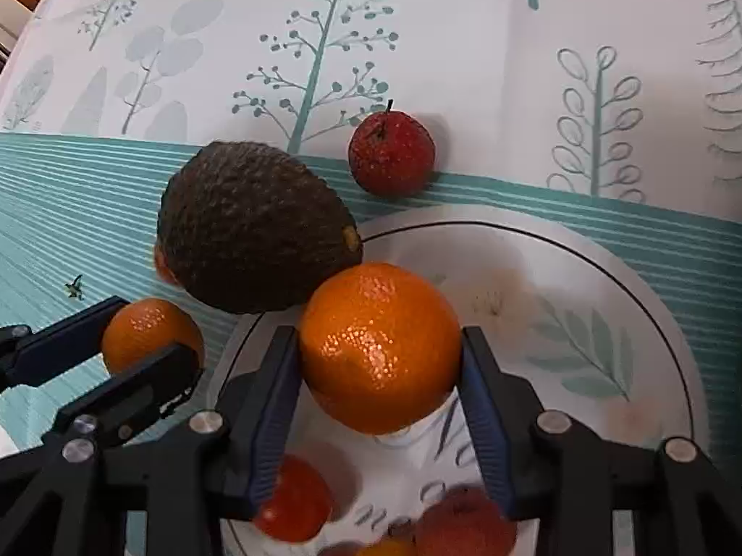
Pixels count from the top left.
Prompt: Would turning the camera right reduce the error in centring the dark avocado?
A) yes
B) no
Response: B

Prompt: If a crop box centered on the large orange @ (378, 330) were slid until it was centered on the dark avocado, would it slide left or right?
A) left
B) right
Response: A

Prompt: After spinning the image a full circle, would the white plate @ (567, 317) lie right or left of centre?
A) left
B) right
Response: B

